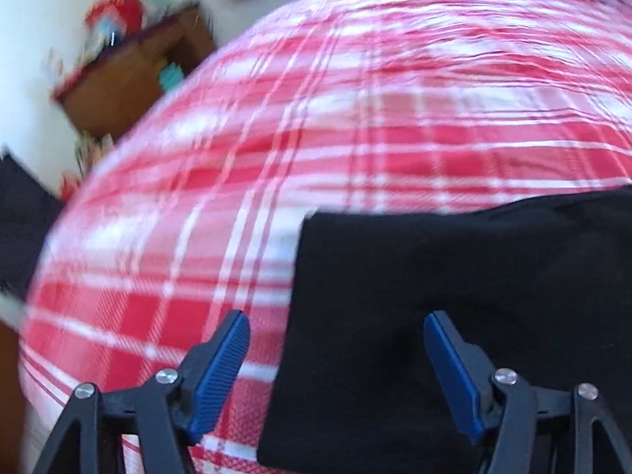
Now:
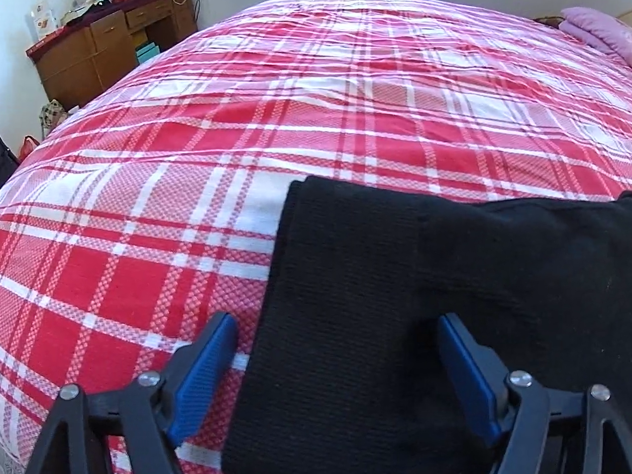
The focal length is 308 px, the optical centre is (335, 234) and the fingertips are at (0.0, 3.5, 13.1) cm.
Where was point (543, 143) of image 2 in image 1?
[554, 129]
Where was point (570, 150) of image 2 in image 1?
[583, 133]
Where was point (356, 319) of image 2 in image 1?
[360, 336]
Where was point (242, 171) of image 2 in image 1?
[265, 207]
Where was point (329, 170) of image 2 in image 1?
[343, 193]
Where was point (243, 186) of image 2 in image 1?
[267, 221]
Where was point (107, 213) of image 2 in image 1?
[154, 260]
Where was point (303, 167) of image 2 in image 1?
[318, 194]
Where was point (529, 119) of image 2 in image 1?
[540, 104]
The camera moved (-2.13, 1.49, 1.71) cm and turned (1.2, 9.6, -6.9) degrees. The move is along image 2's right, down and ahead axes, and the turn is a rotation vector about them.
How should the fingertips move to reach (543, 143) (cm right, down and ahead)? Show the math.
In image 1: (554, 129)
Lens distortion: too large to triangulate
Depth ~ 21.2 cm
Right of the camera ~ 18.0 cm
Down from the camera ~ -7.9 cm
From the fingertips = (right, down, depth) - fingertips = (18.0, -7.9, 21.2) - (0.0, 3.5, 13.1) = (18.0, -11.4, 8.1) cm
If I closed now, would that point be between the fingertips? no
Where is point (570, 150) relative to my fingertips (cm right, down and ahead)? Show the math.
In image 1: (583, 133)
Lens distortion: too large to triangulate
Depth ~ 20.7 cm
Right of the camera ~ 21.1 cm
Down from the camera ~ -7.5 cm
From the fingertips = (right, down, depth) - fingertips = (21.1, -7.5, 20.7) - (0.0, 3.5, 13.1) = (21.1, -11.0, 7.6) cm
If I closed now, would that point be between the fingertips? no
